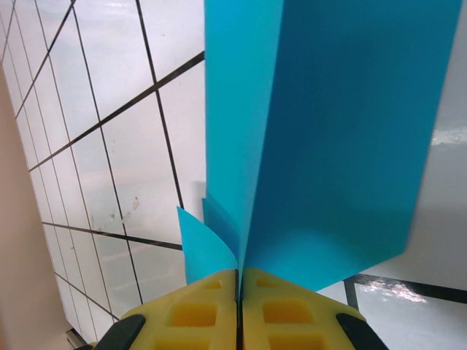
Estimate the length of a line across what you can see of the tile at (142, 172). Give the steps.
True span ≈ 9.4 cm
Opposite edges: (128, 110), (157, 240)
Span in the image = √((157 - 128)² + (240 - 110)²) = 133 px
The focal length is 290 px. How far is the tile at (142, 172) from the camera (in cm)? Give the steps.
Distance from the camera = focal length × true span / span in the image = 290 × 9.4 / 133 = 20.5 cm
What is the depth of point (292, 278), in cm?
11.5
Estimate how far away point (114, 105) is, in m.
0.22
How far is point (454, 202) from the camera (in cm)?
7.6
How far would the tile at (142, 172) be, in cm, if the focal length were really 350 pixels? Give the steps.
Distance from the camera = focal length × true span / span in the image = 350 × 9.4 / 133 = 24.7 cm
